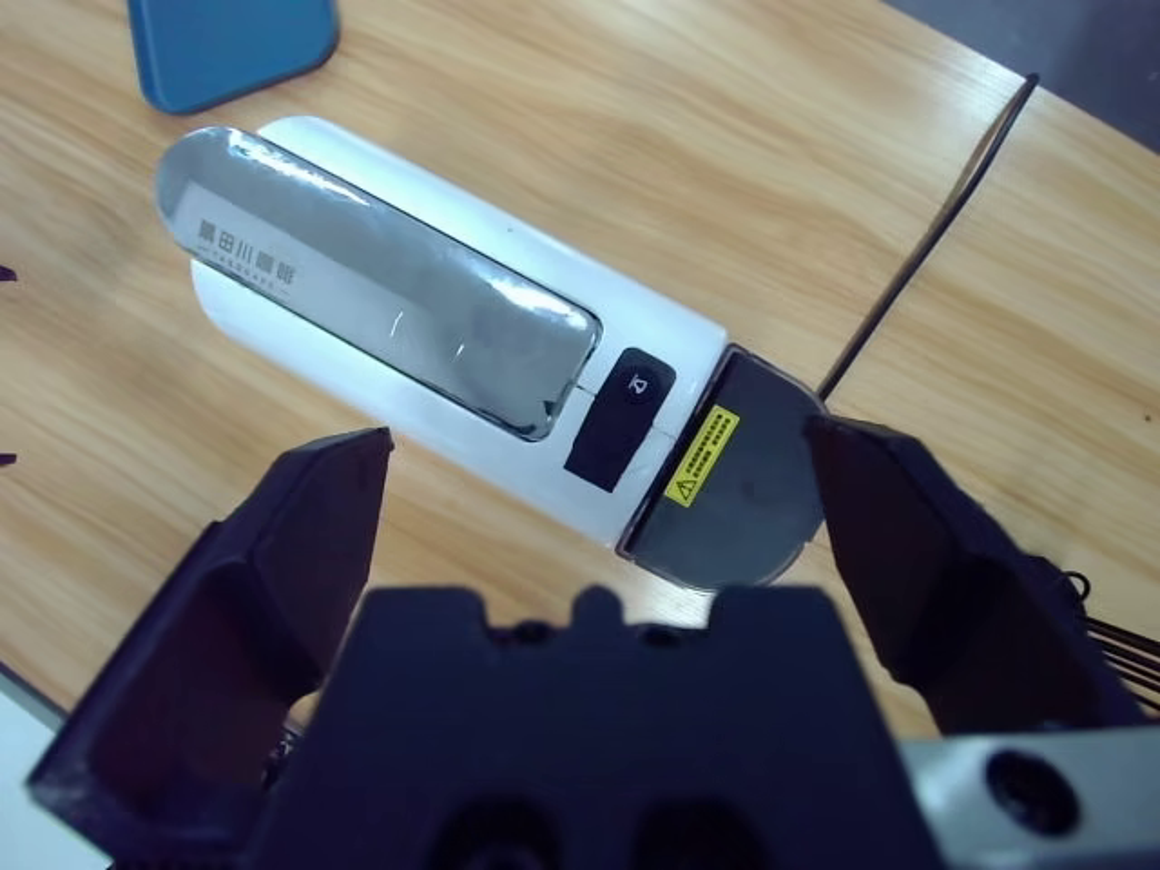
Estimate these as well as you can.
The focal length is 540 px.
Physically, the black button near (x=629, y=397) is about 0.048 meters in length.
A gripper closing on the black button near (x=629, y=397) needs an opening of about 0.021 meters.
